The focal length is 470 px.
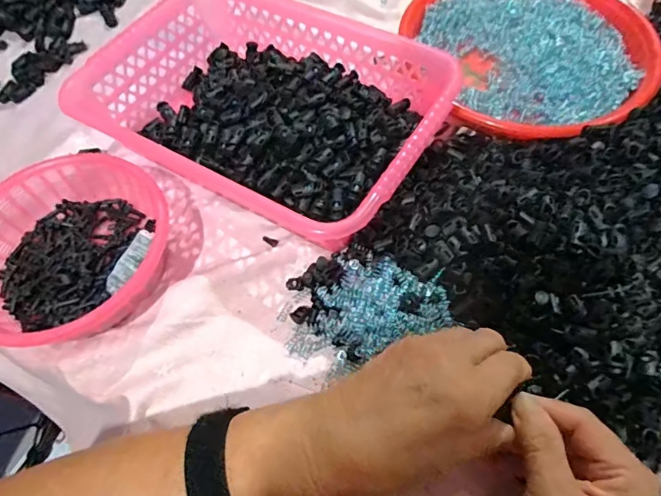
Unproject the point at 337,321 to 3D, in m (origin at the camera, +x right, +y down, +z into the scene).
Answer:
(0.006, 0.058, 0.357)

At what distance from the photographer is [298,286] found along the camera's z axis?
0.384 meters

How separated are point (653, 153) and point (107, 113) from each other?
0.481 meters

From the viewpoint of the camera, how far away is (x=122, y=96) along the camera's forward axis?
18.36 inches

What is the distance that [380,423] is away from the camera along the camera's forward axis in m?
0.230

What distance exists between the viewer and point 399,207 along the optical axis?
388 mm

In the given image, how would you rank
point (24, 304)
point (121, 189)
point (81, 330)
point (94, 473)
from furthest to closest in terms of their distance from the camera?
point (121, 189), point (24, 304), point (81, 330), point (94, 473)

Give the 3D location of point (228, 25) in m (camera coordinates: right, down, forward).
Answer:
(-0.107, -0.235, 0.514)

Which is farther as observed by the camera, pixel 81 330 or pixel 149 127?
pixel 149 127

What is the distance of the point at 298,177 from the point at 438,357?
8.58 inches

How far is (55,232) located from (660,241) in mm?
499

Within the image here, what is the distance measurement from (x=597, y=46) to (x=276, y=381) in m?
0.442

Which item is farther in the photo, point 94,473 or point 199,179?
point 199,179

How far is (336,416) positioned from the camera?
0.239 meters

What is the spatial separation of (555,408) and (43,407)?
47.8 cm

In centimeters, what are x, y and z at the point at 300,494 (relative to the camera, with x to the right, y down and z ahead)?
(-1.5, 12.1, 22.4)

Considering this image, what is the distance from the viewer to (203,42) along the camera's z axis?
20.36 inches

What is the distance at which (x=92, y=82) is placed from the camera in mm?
441

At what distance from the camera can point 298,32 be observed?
18.83 inches

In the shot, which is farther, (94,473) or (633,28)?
(633,28)

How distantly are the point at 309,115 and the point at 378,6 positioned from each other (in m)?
0.233

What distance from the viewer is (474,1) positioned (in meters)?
0.527

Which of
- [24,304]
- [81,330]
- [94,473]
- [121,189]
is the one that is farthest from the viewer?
[121,189]
